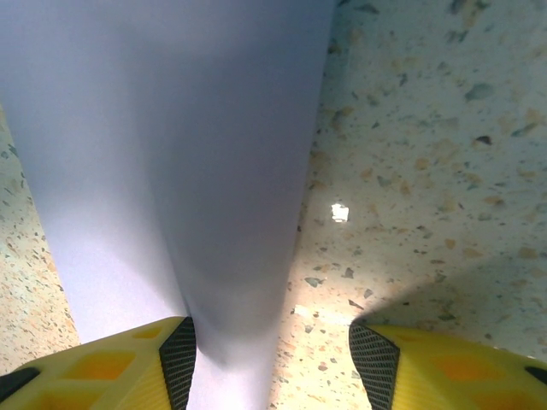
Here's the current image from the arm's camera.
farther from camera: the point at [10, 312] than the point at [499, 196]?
yes
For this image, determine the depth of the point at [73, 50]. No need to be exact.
3 inches
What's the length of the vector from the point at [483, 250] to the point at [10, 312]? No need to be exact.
8 inches
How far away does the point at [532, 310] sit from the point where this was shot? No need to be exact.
3 inches
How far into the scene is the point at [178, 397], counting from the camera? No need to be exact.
3 inches
